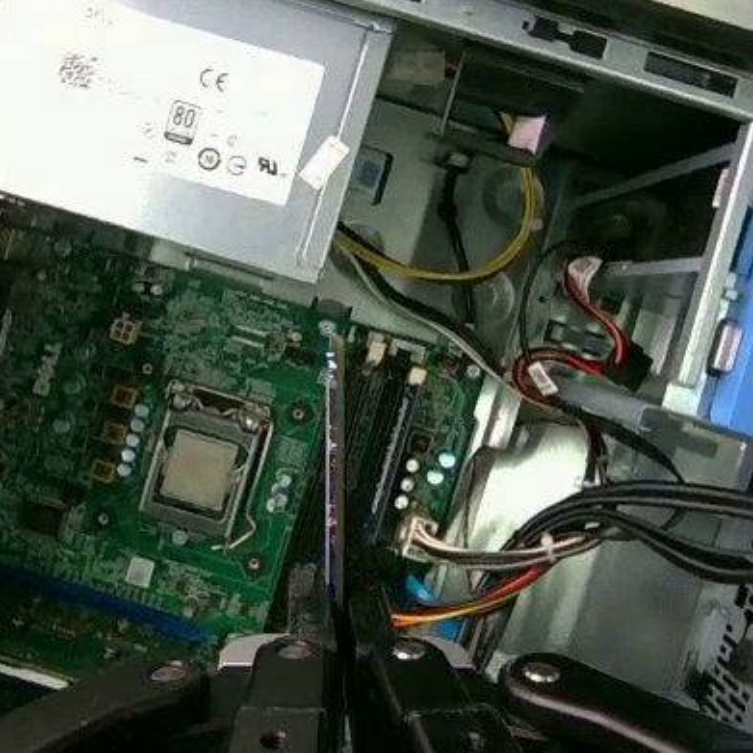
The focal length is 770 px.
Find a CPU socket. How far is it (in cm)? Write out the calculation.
Position in the image: (216, 434)
Edge pixels: (187, 530), (224, 395)
Apparent size = sqrt((224 - 187)^2 + (530 - 395)^2) = 140 px
True size ≈ 6.6 cm
Depth = focal length * true size / apparent size = 770 * 6.6 / 140 = 36.3 cm
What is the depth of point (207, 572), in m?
0.363
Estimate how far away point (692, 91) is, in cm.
21.2
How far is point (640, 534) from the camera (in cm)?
28.6
